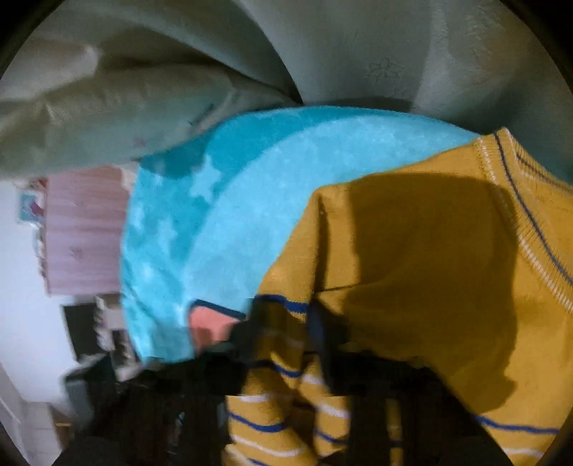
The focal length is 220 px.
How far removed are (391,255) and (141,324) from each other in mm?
450

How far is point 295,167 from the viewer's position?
0.490 feet

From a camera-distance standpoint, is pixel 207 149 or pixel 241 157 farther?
pixel 207 149

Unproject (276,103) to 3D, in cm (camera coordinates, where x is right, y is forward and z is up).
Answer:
(-0.7, 20.1, 15.3)

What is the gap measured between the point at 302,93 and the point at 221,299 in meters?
0.204

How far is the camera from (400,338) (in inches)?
3.65

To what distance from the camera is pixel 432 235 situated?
9.2 cm

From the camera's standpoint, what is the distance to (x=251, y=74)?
157mm

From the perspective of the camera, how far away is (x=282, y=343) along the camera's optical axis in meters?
0.110

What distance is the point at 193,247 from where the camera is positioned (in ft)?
0.738

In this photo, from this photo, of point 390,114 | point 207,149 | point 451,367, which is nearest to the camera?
point 451,367

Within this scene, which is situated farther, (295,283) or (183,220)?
(183,220)

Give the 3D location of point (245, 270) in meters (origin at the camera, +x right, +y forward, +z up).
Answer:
(-0.030, 0.176, -0.019)

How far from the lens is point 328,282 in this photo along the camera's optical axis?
4.74 inches

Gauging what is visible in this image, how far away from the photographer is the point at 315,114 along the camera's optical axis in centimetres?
14.0

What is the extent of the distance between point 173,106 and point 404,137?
17.6 centimetres

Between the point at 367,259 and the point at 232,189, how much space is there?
0.132 metres

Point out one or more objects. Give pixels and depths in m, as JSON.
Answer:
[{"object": "pale rumpled sheet", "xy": [118, 107], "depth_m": 0.103}]
